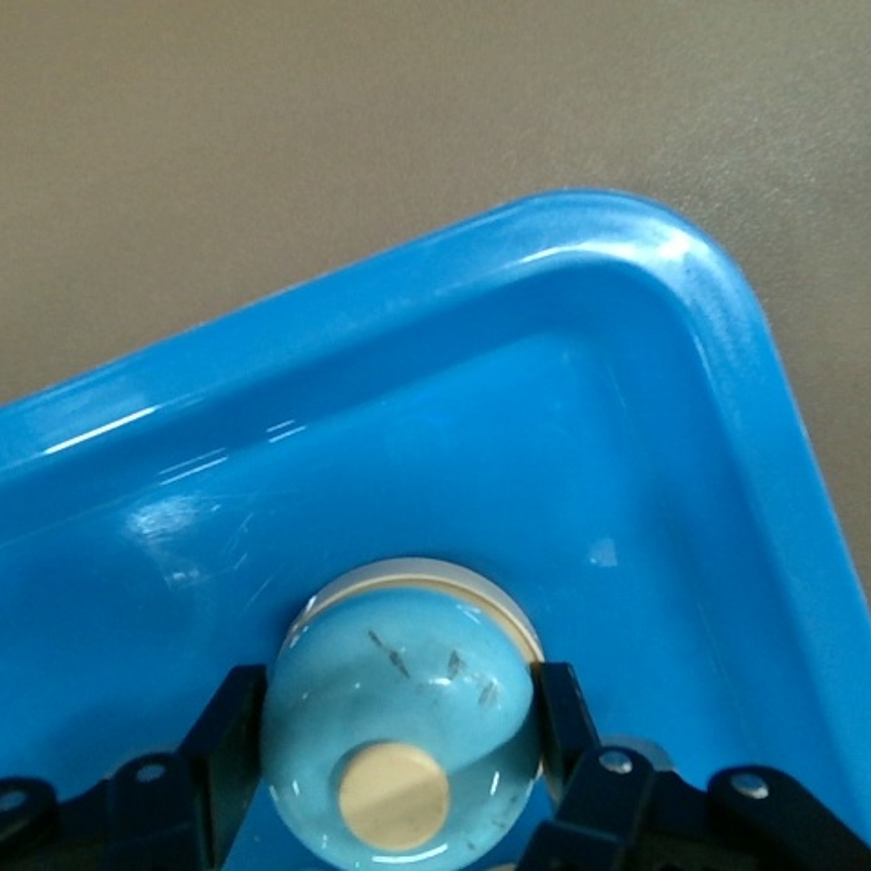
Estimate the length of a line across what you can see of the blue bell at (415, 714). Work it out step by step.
Real size ≈ 5.3 cm
Endpoints: (262, 714), (536, 714)
Size in pixels = 536 - 262 = 274 px
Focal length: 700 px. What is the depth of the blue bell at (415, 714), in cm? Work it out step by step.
Distance from the camera = focal length × real size / size in pixels = 700 × 5.3 / 274 = 13.5 cm
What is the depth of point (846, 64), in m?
0.157
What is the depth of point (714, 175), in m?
0.160
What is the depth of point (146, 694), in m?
0.167
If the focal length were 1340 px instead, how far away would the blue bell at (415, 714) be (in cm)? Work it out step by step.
Distance from the camera = focal length × real size / size in pixels = 1340 × 5.3 / 274 = 25.9 cm
